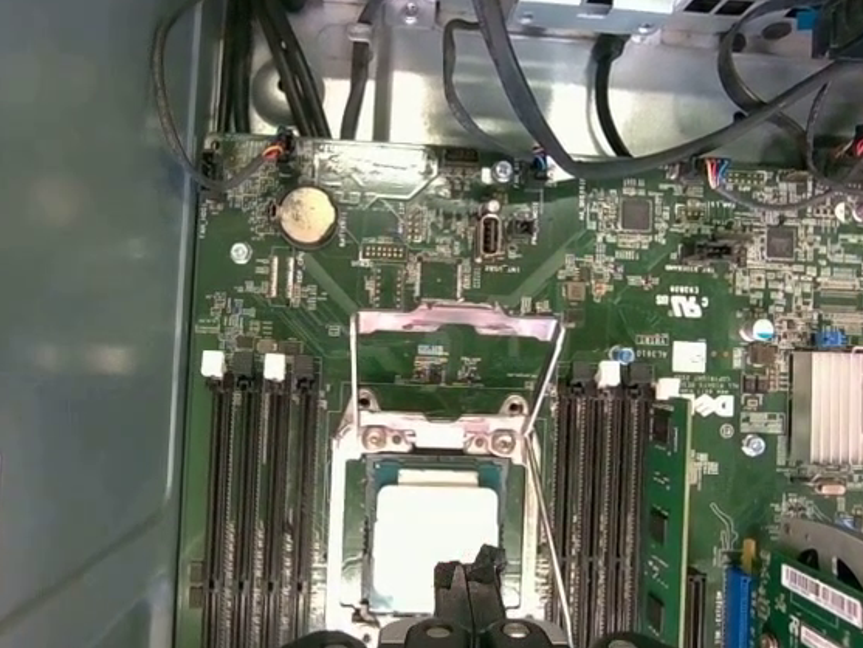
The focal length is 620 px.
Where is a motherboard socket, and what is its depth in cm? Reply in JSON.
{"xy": [350, 566], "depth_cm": 22.0}
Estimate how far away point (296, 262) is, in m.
0.224
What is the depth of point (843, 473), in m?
0.235
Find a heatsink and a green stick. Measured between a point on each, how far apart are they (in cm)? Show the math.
Heatsink: pixel (852, 406), depth ≈ 22.3 cm
Green stick: pixel (663, 496), depth ≈ 21.0 cm
Difference across the image ≈ 8.1 cm
Depth difference = 22.3 - 21.0 = 1.3 cm
Straight-line distance = √(difference across the image² + depth difference²) = √(8.1² + 1.3²) = 8.2 cm
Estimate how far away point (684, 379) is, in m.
0.233
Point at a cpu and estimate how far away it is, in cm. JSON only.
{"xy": [434, 535], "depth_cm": 21.6}
